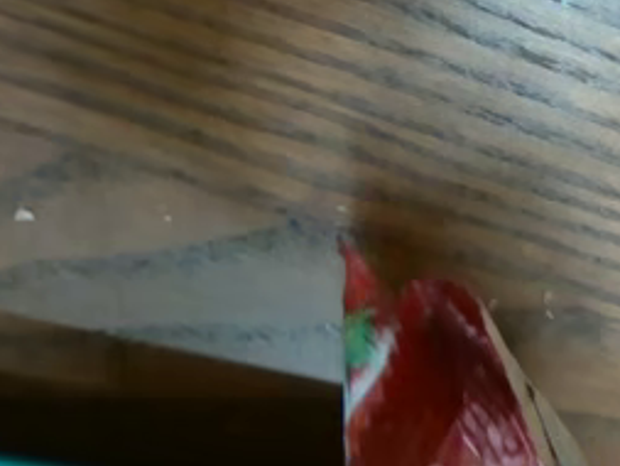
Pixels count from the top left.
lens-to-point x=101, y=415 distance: 14 cm.
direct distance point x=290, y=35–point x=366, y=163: 2 cm.
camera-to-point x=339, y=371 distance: 14 cm.
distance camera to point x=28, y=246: 13 cm.
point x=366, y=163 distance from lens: 12 cm.
